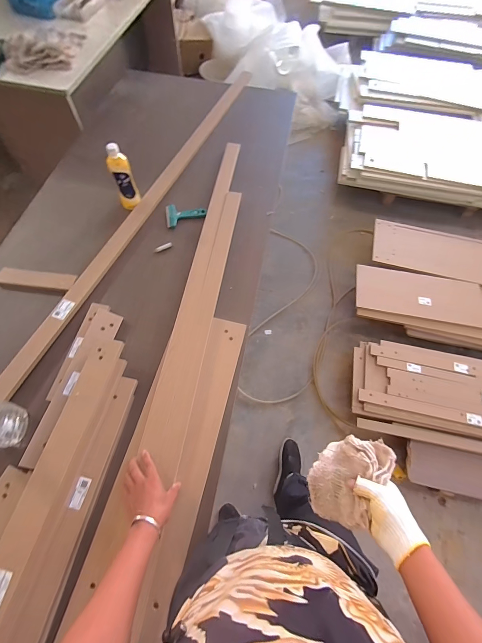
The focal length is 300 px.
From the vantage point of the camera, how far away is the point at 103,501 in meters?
0.673

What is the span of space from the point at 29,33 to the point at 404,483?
2274mm

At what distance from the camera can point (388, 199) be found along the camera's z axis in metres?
1.923

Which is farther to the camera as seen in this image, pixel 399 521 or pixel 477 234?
pixel 477 234

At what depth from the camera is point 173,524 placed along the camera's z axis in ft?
2.128

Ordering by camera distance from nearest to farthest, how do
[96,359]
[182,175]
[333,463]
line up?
[333,463]
[96,359]
[182,175]

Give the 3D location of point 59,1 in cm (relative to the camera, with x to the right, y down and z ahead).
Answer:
(-78.1, -137.6, 129.6)

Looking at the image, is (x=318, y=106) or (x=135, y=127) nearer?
(x=135, y=127)

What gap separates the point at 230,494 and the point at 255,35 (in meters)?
2.894

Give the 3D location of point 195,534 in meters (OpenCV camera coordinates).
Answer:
(-0.099, 0.462, 0.651)

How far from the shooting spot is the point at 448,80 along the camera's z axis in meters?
1.954

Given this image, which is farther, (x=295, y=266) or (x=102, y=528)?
(x=295, y=266)

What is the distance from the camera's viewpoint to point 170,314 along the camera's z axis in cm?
86.1

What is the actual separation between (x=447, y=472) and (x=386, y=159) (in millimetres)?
1603

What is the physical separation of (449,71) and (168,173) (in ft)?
6.917

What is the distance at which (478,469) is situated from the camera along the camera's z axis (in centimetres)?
125.9

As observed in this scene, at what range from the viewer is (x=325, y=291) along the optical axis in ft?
5.355

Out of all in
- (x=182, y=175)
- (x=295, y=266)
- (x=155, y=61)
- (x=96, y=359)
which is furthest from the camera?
(x=155, y=61)

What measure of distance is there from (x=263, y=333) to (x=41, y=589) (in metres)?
1.171

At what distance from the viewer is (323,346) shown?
1497 mm

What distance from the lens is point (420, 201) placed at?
6.201 ft

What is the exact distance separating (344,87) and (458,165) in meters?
1.004

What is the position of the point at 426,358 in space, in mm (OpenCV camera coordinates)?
(822, 162, 1333)
